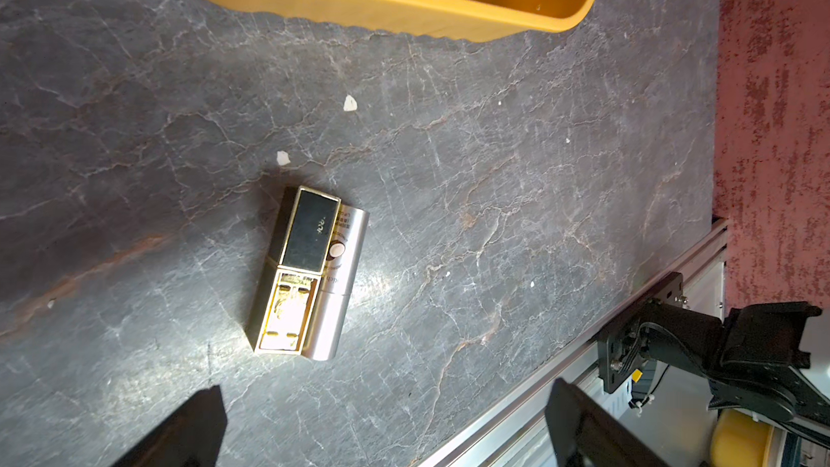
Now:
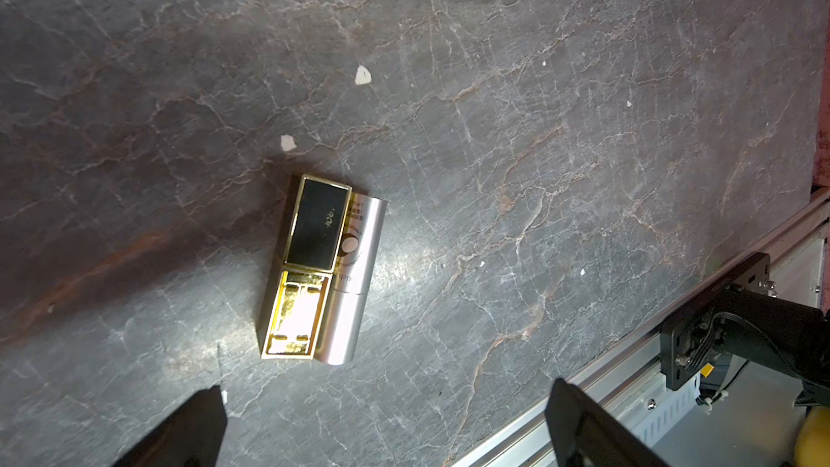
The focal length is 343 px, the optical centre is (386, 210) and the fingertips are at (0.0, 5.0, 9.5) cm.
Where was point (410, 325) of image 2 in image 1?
[385, 329]
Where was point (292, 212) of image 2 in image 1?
[288, 219]
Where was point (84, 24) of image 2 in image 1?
[109, 43]
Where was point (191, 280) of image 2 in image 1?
[187, 280]
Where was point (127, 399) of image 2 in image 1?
[117, 396]
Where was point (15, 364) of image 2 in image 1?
[10, 359]
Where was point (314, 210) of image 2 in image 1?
[307, 218]
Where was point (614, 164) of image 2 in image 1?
[557, 190]
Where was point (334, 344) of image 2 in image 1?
[320, 341]
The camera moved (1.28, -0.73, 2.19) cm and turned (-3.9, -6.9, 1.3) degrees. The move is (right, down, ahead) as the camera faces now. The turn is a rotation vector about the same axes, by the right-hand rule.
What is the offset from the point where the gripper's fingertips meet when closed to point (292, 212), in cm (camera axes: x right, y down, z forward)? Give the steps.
In image 1: (288, 219)
Lens distortion: small
Corrected for the turn = (288, 219) rotated by (3.9, 6.9, -1.3) degrees = (331, 197)
Shift in x = 331 - 292 = 39 px
Pixels from centre = 331 - 386 = -55 px
Depth = (focal length * move right - pixels from centre * move ahead) / shift = (343 * 1.28 - (-55) * 2.19) / 39 = (439.04 - (-120.45)) / 39 = 559.49 / 39 = 14.3 cm
Right of the camera = (x - centre x) * depth / focal length = (292 - 386) * 14.3 / 343 = -3.9 cm
Down from the camera = (y - centre y) * depth / focal length = (212 - 210) * 14.3 / 343 = 0.1 cm
Offset = (right, down, depth) - fingertips = (-3.9, 0.1, 14.3) - (0.0, 5.0, 9.5) = (-3.9, -4.9, 4.8) cm
Would the fingertips close on that exact spot? no
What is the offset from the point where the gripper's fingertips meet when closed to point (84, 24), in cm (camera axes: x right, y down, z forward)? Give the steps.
In image 1: (109, 43)
Lens distortion: small
Corrected for the turn = (109, 43) rotated by (3.9, 6.9, -1.3) degrees = (160, 35)
Shift in x = 160 - 84 = 76 px
Pixels from centre = 160 - 386 = -226 px
Depth = (focal length * move right - pixels from centre * move ahead) / shift = (343 * 1.28 - (-226) * 2.19) / 76 = (439.04 - (-494.94)) / 76 = 933.98 / 76 = 12.3 cm
Right of the camera ~ -10.9 cm
Down from the camera ~ -6.3 cm
Offset = (right, down, depth) - fingertips = (-10.9, -6.3, 12.3) - (0.0, 5.0, 9.5) = (-10.9, -11.3, 2.8) cm
Would the fingertips close on that exact spot? no
